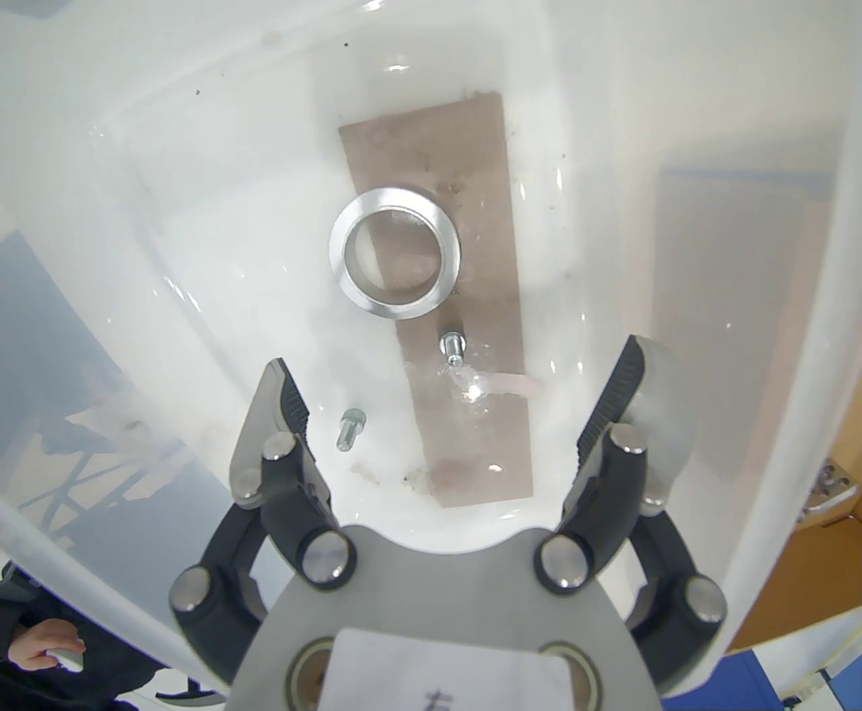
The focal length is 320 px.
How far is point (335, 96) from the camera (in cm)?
11.0
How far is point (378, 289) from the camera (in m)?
0.142
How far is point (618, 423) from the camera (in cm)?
8.2
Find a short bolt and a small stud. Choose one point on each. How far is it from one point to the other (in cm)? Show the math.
Short bolt: pixel (350, 427), depth ≈ 16.7 cm
Small stud: pixel (453, 345), depth ≈ 15.0 cm
Offset in the image plane ≈ 6.9 cm
Depth offset = 16.7 - 15.0 = 1.7 cm
Distance = √(offset in the image plane² + depth offset²) = √(6.9² + 1.7²) = 7.1 cm
